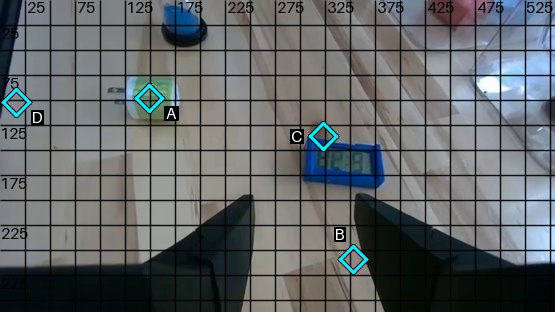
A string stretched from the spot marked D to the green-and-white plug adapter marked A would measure 0.120 m.
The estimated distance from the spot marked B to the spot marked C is 0.105 m.
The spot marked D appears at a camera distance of 0.231 m.
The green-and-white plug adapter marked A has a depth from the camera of 0.216 m.
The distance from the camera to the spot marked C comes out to 0.250 m.
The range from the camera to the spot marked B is 0.200 m.
